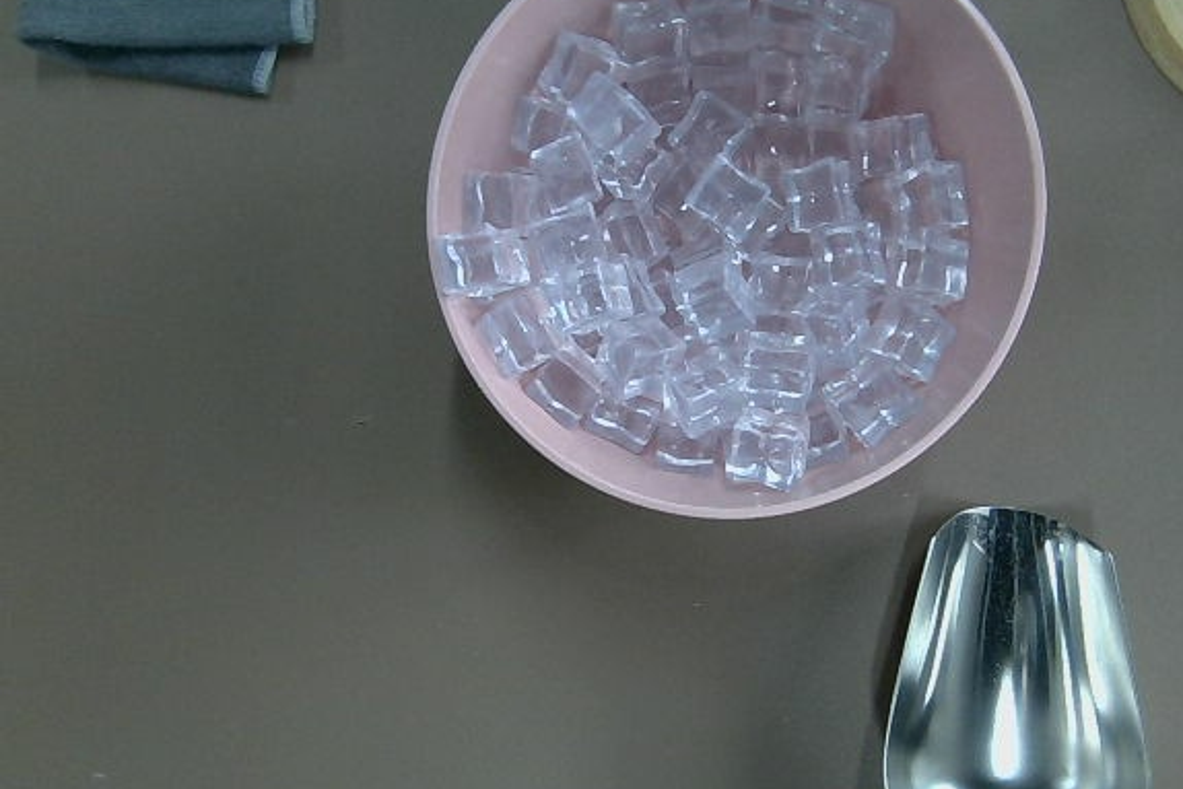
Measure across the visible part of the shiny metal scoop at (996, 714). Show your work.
True size: about 9.6 cm
Endpoints: (886, 733), (1134, 692)
Apparent size = sqrt((1134 - 886)^2 + (733 - 692)^2) = 251 px
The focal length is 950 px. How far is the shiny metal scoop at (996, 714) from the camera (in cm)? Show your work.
Distance = focal length * true size / apparent size = 950 * 9.6 / 251 = 36.3 cm
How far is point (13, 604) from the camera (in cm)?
43.6
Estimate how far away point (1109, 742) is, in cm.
36.1
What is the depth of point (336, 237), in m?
0.418
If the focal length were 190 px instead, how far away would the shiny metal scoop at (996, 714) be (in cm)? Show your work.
Distance = focal length * true size / apparent size = 190 * 9.6 / 251 = 7.3 cm
